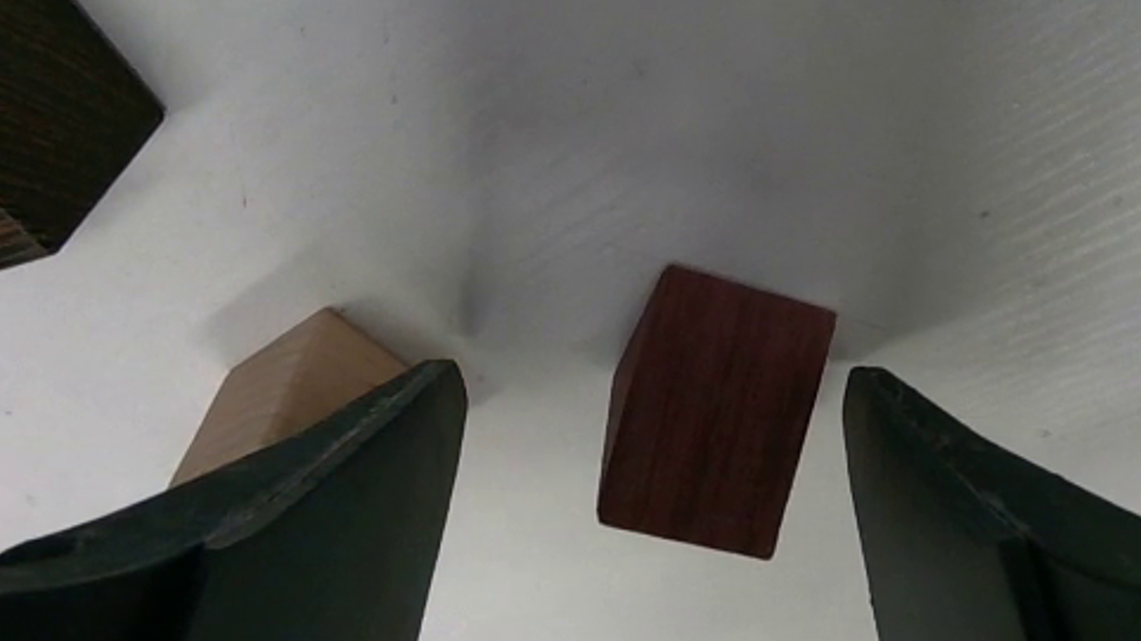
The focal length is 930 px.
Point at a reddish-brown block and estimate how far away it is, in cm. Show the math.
Location: (720, 372)
Endpoints: (674, 538), (742, 287)
Span in pixels = √((742 − 674)² + (538 − 287)²) = 260 px
Physical span ≈ 4.0 cm
Depth = focal length × physical span / span in pixels = 930 × 4.0 / 260 = 14.3 cm
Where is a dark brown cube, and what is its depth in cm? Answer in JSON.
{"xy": [46, 112], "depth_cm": 11.0}
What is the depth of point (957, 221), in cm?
13.6
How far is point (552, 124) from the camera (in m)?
0.128
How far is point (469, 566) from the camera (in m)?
0.209
